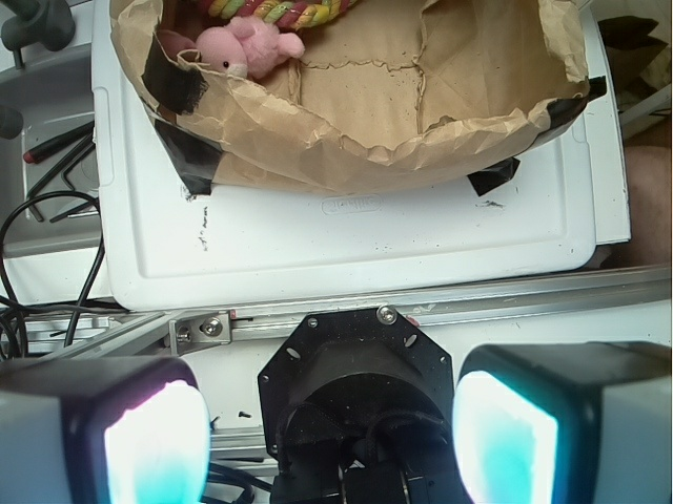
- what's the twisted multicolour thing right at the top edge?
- It looks like a braided rope, possibly a rope toy.
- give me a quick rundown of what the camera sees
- An open brown paper bag with a pink plush toy and a braided rope in it sits on a white plastic lid, with metal rails, cables and some hand tools around it and two glowing gripper fingers at the bottom.
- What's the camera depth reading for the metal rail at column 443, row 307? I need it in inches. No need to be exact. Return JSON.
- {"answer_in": 11}
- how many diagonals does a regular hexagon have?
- A regular hexagon has 9 diagonals.
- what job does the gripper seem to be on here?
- It seems to be moving soft toys into or out of an open paper bag.
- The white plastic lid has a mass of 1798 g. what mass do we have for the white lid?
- The white lid's mass is 1798 g.
